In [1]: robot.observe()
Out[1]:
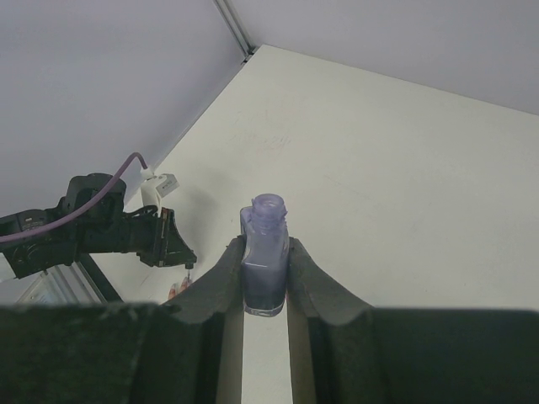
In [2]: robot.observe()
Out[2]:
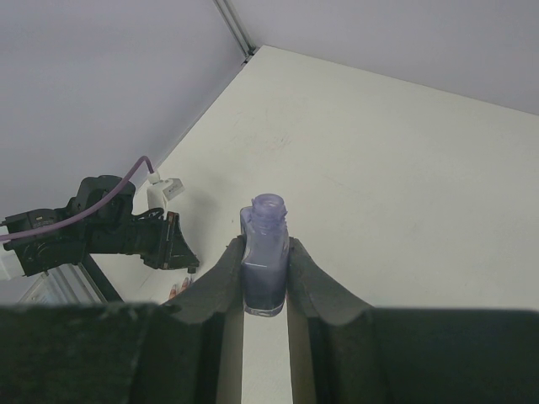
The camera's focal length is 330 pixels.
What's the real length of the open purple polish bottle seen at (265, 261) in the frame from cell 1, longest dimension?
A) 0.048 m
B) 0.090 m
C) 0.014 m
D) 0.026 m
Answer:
A) 0.048 m
